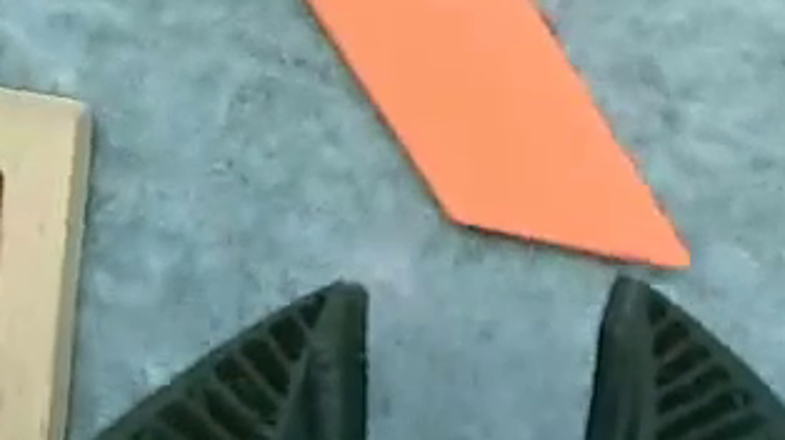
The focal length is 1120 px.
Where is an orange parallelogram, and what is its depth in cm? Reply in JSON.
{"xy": [441, 31], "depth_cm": 15.3}
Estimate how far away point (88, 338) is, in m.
0.17
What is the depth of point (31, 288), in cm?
16.2
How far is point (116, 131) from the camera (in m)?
0.17
